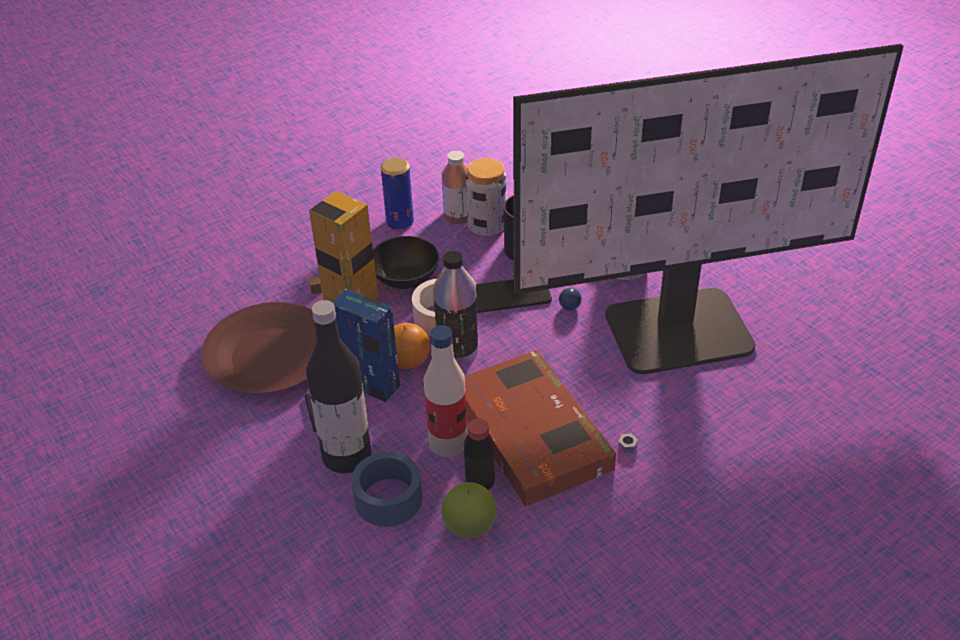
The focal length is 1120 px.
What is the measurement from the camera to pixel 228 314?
1.945m

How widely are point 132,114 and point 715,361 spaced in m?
1.391

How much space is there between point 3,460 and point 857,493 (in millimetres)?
1283

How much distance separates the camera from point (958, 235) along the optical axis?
6.745ft

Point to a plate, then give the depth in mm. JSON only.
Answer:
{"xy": [261, 347], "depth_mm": 1876}

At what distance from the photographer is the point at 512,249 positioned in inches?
79.41

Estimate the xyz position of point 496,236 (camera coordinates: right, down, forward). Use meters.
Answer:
(0.031, -0.156, 2.087)

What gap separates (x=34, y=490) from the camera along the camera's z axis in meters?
1.667

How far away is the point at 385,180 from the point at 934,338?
98.6 centimetres

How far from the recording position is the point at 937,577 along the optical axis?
1.517m

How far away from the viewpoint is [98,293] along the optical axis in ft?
6.544

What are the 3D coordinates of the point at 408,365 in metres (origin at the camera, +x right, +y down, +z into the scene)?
(-0.115, 0.073, 1.803)

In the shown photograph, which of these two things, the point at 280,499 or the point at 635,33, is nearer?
the point at 280,499

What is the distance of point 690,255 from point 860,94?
0.346 metres

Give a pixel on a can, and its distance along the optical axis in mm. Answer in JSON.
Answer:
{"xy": [397, 193], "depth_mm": 2045}

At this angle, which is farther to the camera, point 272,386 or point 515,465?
point 272,386

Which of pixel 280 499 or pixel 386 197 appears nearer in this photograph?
pixel 280 499

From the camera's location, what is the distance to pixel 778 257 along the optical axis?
6.635ft

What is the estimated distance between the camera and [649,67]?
2.524 metres
